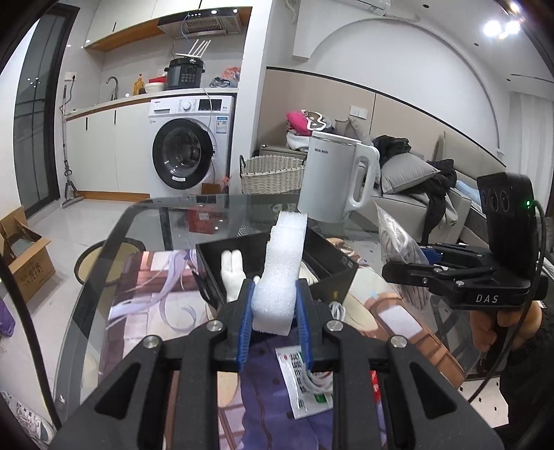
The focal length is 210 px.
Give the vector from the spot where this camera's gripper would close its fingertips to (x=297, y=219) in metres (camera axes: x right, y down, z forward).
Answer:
(0.017, -0.043, 0.038)

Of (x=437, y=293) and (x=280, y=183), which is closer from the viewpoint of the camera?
(x=437, y=293)

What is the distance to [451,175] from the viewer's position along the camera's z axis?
1394mm

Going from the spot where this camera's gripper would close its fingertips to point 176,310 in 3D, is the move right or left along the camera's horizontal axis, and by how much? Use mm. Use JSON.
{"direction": "left", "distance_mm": 131}

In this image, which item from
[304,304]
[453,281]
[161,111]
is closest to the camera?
[304,304]

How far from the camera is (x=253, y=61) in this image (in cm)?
105.0

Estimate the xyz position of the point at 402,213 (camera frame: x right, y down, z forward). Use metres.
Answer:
(0.876, -0.117, 1.290)

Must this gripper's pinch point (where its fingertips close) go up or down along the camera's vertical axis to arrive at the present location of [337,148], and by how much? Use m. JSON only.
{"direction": "up", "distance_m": 0.228}

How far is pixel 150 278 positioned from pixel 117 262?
9.5cm

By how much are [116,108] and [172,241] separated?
1.642 metres

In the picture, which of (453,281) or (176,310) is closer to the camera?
(453,281)

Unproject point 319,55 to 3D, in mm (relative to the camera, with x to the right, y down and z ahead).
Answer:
(395, -1596, 1433)

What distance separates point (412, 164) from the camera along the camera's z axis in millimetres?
1275

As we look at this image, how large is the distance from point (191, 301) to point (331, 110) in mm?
1928

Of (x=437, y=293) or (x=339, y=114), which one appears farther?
(x=339, y=114)

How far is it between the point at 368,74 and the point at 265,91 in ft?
3.340

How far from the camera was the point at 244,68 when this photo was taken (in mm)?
1069

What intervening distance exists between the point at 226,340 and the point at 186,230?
0.409 m

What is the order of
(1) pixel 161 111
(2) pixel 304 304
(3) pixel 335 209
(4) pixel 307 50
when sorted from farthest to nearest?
1. (4) pixel 307 50
2. (1) pixel 161 111
3. (3) pixel 335 209
4. (2) pixel 304 304

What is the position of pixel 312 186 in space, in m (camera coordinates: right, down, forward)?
(0.093, -0.113, 0.535)

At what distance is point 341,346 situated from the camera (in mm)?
67

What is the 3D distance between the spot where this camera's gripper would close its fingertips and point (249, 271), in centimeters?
19.2

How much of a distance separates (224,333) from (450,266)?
23.0 cm

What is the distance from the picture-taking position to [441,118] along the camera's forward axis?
161.4cm

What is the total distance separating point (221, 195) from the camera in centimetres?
63.9

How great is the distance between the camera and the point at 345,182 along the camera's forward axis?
50.7cm

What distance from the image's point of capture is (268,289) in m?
0.113
